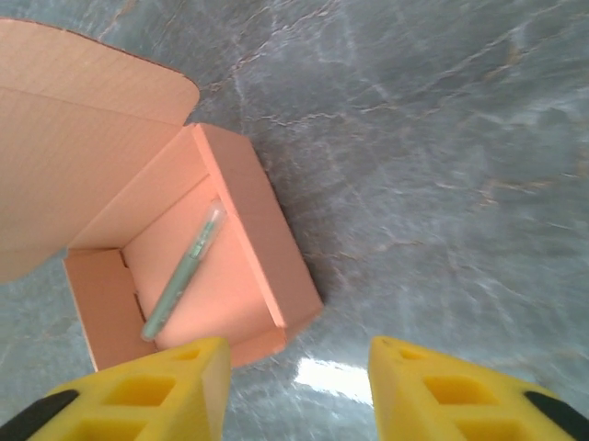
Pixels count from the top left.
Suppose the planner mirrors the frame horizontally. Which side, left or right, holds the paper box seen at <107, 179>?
right
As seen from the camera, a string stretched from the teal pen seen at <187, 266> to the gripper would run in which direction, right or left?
right
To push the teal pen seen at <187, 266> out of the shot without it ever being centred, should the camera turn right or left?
right
